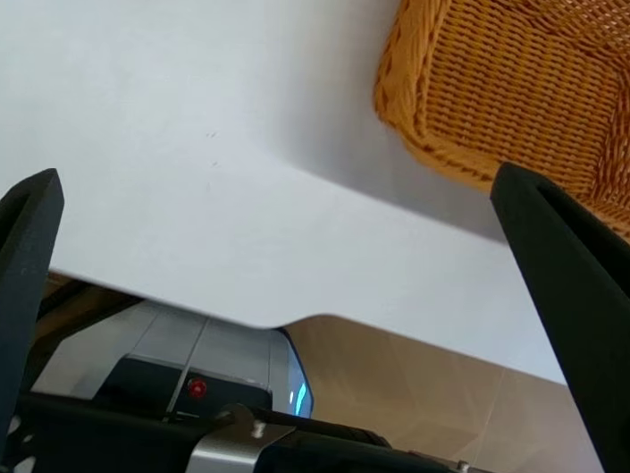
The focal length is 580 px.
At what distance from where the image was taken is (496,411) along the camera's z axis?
123.0 centimetres

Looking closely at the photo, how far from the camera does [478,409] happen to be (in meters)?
1.19

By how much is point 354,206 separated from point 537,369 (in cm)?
23.5

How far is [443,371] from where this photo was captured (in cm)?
112.7

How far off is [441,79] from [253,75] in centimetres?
14.8

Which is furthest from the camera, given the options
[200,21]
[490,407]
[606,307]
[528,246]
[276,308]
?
[490,407]

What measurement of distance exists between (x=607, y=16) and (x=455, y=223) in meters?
0.19

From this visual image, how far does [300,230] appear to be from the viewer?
0.41 meters

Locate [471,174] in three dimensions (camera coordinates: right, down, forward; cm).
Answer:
(9.3, -3.8, 36.1)

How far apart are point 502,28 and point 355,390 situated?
0.77 metres

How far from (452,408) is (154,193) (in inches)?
37.00

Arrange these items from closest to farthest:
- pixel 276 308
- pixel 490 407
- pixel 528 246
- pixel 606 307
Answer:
1. pixel 606 307
2. pixel 528 246
3. pixel 276 308
4. pixel 490 407

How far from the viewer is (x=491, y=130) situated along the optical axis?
466 millimetres

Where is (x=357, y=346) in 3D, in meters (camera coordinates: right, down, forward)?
(0.070, 0.194, 1.048)

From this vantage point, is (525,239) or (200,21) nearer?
(525,239)

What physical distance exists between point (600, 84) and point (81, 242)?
43.4 centimetres

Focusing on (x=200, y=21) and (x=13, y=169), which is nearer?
(x=13, y=169)

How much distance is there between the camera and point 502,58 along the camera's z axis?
46.2 centimetres

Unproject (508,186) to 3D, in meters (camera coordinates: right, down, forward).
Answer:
(0.039, -0.010, 0.123)

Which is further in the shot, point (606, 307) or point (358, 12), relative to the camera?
point (358, 12)

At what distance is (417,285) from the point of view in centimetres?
46.3

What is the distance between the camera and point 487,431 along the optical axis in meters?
1.23

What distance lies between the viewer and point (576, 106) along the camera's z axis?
499 mm
